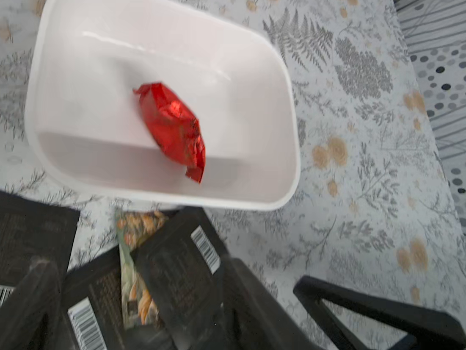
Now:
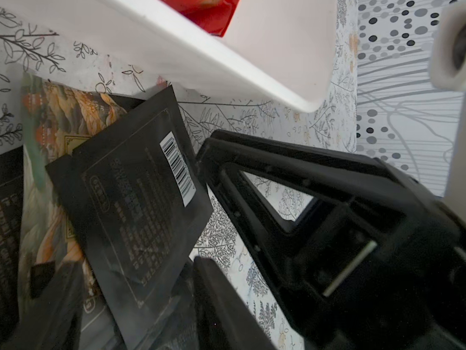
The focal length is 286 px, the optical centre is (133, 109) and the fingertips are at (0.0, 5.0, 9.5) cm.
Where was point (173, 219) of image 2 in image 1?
[203, 280]
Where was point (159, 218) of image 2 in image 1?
[193, 279]
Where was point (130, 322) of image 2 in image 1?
[179, 338]
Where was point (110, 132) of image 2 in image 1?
[159, 232]
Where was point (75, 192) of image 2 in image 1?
[143, 266]
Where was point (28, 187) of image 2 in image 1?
[122, 263]
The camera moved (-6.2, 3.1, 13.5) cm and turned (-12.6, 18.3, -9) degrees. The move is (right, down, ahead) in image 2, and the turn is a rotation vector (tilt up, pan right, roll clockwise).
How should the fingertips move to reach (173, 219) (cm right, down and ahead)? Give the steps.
Match in image 1: (203, 280)
Lens distortion: small
With the camera's turn undone = (203, 280) rotated by (12.6, -18.3, 9) degrees = (88, 203)
Parallax in x = 88 − 173 = -85 px
Pixels from centre = 88 − 133 = -45 px
Depth = (focal length × move right − pixels from centre × move ahead) / parallax = (286 × (-6.2) − (-45) × 13.5) / (-85) = (-1773.2 − (-607.5)) / (-85) = -1165.7 / (-85) = 13.7 cm
Right of the camera ≈ 1.9 cm
Down from the camera ≈ 4.9 cm
From the fingertips = (right, down, depth) − fingertips = (1.9, 4.9, 13.7) − (0.0, 5.0, 9.5) = (1.9, -0.1, 4.2) cm
Between the fingers? no
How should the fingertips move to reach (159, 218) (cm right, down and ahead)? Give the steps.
Match in image 1: (193, 279)
Lens distortion: small
With the camera's turn undone = (193, 279) rotated by (12.6, -18.3, 9) degrees = (79, 202)
Parallax in x = 79 − 159 = -80 px
Pixels from centre = 79 − 133 = -54 px
Depth = (focal length × move right − pixels from centre × move ahead) / parallax = (286 × (-6.2) − (-54) × 13.5) / (-80) = (-1773.2 − (-729)) / (-80) = -1044.2 / (-80) = 13.1 cm
Right of the camera ≈ 1.2 cm
Down from the camera ≈ 4.6 cm
From the fingertips = (right, down, depth) − fingertips = (1.2, 4.6, 13.1) − (0.0, 5.0, 9.5) = (1.2, -0.4, 3.6) cm
Between the fingers? no
